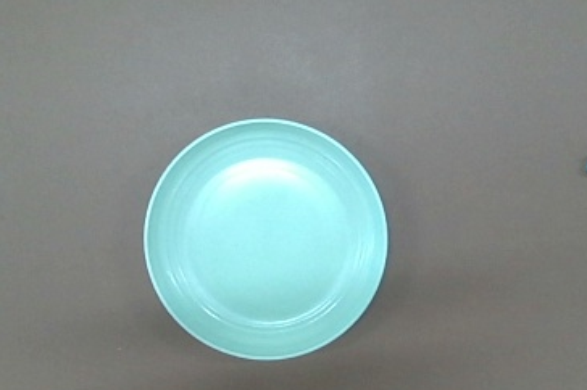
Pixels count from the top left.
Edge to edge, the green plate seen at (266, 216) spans 19.4 cm.
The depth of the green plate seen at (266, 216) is 52.1 cm.
